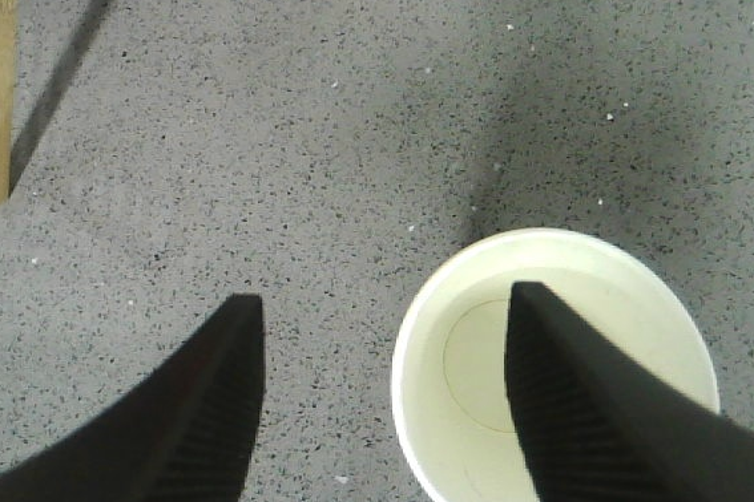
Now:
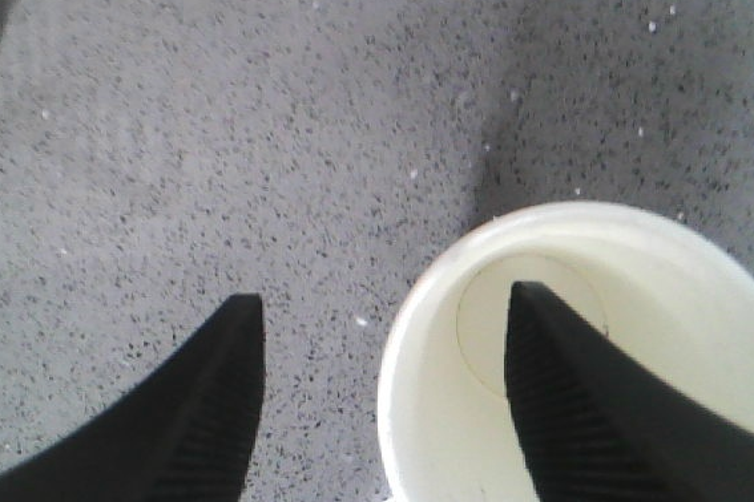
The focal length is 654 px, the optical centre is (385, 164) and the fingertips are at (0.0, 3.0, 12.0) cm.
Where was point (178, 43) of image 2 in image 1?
[217, 109]
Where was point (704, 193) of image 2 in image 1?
[652, 255]
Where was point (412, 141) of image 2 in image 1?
[411, 200]
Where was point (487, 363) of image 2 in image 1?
[469, 396]
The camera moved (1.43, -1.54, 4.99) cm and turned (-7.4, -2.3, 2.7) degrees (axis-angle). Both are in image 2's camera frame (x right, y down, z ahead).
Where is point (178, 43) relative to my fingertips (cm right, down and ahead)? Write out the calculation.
Same point in image 1: (217, 109)
Lens distortion: small
Without the rotation = (217, 109) rotated by (7.4, 2.3, -2.7) degrees = (237, 31)
Disparity in x = 237 - 178 = 59 px
Pixels from centre = 237 - 385 = -148 px
Depth = (focal length × move right - pixels from centre × move ahead) / disparity = (654 × 1.43 - (-148) × 4.99) / 59 = (935.22 - (-738.52)) / 59 = 1673.74 / 59 = 28.4 cm
Right of the camera = (x - centre x) × depth / focal length = (178 - 385) × 28.4 / 654 = -9.0 cm
Down from the camera = (y - centre y) × depth / focal length = (43 - 164) × 28.4 / 654 = -5.3 cm
Offset = (right, down, depth) - fingertips = (-9.0, -5.3, 28.4) - (0.0, 3.0, 12.0) = (-9.0, -8.3, 16.4) cm
Between the fingers? no
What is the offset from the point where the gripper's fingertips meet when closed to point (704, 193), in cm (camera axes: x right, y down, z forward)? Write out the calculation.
Same point in image 1: (652, 255)
Lens distortion: small
Without the rotation = (652, 255) rotated by (7.4, 2.3, -2.7) degrees = (683, 157)
Disparity in y = 157 - 193 = -36 px
Pixels from centre = 157 - 164 = -7 px
Depth = (focal length × move down - pixels from centre × move ahead) / disparity = (654 × (-1.54) - (-7) × 4.99) / (-36) = (-1007.16 - (-34.93)) / (-36) = -972.23 / (-36) = 27.0 cm
Right of the camera ≈ 13.0 cm
Down from the camera ≈ 1.2 cm
Offset = (right, down, depth) - fingertips = (13.0, 1.2, 27.0) - (0.0, 3.0, 12.0) = (13.0, -1.8, 15.0) cm
Between the fingers? no
